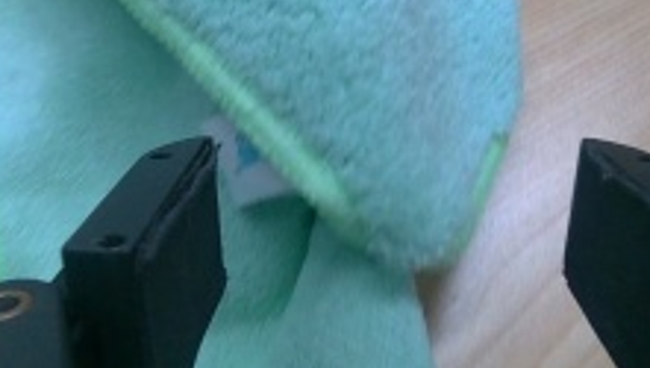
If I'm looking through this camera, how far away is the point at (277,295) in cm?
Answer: ~15.1 cm.
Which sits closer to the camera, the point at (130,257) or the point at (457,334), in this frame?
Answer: The point at (130,257).
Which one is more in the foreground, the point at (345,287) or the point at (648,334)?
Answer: The point at (648,334).
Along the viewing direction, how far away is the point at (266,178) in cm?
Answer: ~14.3 cm.
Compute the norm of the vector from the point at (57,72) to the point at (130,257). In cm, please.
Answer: ~13.8 cm.
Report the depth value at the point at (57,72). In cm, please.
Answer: ~19.2 cm.
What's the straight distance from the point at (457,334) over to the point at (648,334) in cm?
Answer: ~7.8 cm.
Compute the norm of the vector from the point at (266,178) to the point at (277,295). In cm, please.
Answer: ~2.9 cm.
